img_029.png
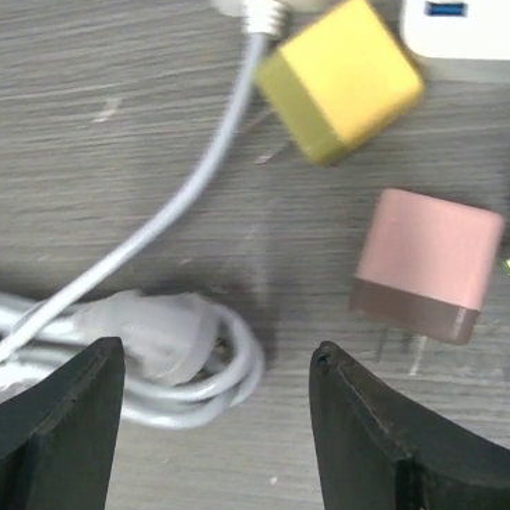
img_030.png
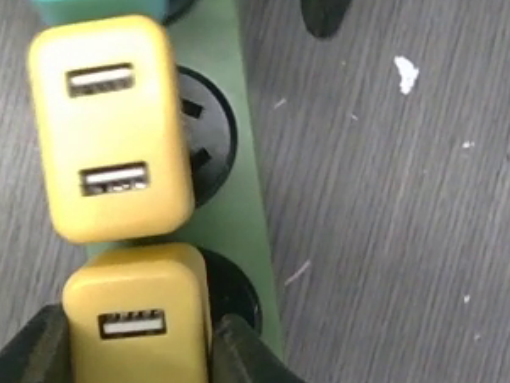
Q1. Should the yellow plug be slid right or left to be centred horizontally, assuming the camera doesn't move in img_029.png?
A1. left

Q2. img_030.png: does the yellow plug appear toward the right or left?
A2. left

